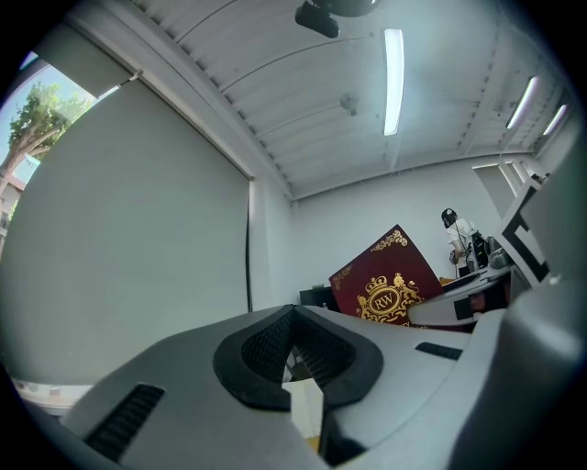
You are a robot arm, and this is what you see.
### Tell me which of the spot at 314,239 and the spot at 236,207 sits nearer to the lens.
spot at 236,207

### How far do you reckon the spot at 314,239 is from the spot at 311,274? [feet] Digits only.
2.0

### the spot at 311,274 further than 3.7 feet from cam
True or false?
true

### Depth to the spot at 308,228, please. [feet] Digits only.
8.3

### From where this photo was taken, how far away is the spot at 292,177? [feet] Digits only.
8.0

